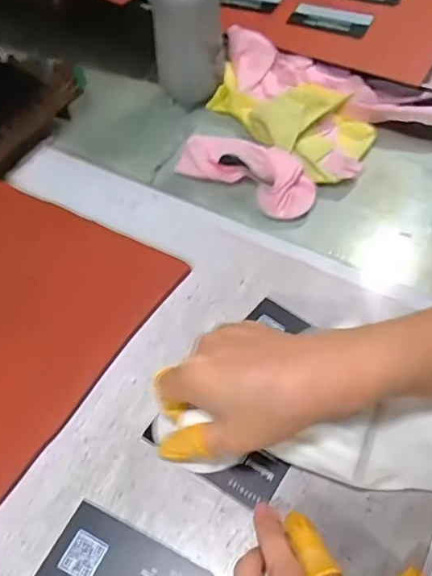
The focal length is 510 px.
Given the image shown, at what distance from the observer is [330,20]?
58.2 cm

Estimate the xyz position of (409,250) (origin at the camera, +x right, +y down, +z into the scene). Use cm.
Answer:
(15.7, -3.0, 41.4)

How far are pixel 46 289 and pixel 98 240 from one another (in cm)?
5.6

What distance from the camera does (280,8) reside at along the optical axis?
24.34 inches

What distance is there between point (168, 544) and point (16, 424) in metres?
0.170

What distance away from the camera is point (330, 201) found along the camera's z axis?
0.449m

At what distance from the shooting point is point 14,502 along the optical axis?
0.300 m

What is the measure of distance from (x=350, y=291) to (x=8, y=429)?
27.9cm

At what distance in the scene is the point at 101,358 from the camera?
0.403 metres

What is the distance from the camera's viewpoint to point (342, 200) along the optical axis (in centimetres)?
44.8

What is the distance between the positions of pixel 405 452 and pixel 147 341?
0.599 feet

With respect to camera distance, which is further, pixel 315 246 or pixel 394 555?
pixel 315 246

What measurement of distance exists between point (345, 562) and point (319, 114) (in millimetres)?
386

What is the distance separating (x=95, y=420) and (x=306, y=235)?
22.1cm

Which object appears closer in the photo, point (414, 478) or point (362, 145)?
point (414, 478)

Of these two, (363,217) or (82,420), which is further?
(363,217)

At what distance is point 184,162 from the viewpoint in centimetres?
46.8

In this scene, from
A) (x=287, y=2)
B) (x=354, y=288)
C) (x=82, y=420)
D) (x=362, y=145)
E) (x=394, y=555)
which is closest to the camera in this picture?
(x=394, y=555)

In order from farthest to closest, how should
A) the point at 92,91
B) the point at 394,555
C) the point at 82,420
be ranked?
the point at 92,91 → the point at 82,420 → the point at 394,555

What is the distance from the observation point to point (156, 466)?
30.6 cm

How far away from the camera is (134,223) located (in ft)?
1.433

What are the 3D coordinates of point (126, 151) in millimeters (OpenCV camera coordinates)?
(-88, -133, 506)

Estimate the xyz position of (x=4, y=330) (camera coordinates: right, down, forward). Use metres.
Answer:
(-0.165, 0.034, 0.401)
